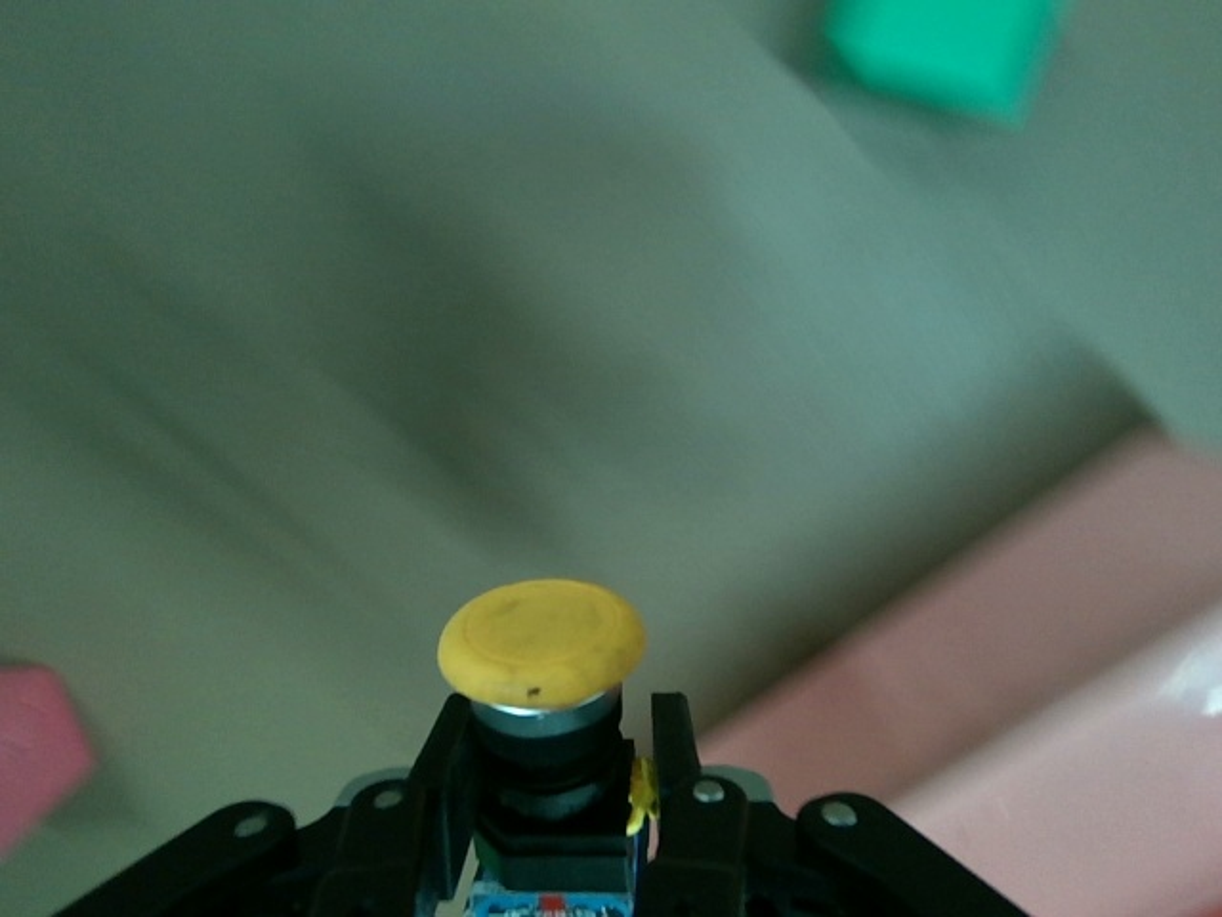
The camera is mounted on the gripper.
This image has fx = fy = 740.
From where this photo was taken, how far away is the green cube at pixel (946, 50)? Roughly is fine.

About 19 cm.

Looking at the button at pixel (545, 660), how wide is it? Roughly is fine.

About 4 cm, judging by the image.

